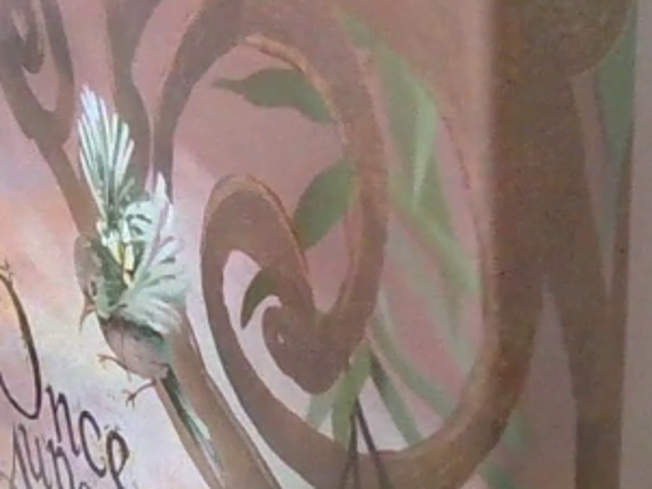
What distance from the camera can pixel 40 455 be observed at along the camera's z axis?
141mm

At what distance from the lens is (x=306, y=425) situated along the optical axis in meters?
0.077

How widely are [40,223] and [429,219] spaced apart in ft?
0.241

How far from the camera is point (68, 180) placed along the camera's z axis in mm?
108

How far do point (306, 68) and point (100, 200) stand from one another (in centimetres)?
4.3

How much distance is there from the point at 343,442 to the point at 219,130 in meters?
0.030

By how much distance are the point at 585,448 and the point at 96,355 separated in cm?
7.0

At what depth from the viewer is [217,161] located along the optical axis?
8.1 centimetres

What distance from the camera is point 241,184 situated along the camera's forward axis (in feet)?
0.256

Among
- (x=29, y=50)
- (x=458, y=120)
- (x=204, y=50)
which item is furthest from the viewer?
(x=29, y=50)

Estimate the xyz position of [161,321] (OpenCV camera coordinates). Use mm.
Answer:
(-18, 9, 97)

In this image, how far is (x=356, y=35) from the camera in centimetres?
6.3

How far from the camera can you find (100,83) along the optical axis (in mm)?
96

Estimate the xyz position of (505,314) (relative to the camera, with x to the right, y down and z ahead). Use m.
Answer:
(0.012, 0.005, 0.058)

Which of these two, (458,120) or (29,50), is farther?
(29,50)

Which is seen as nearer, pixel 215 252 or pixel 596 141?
pixel 596 141

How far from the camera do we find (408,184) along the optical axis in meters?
0.061

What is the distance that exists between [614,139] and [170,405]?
2.41 inches

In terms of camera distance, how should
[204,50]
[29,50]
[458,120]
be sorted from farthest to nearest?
[29,50], [204,50], [458,120]

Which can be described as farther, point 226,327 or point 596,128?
point 226,327

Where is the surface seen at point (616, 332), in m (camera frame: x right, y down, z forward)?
(0.023, 0.007, 0.064)

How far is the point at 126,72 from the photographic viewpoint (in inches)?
3.56
